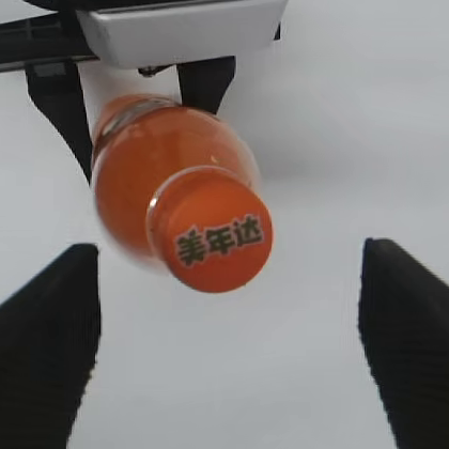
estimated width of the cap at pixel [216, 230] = 2.8cm
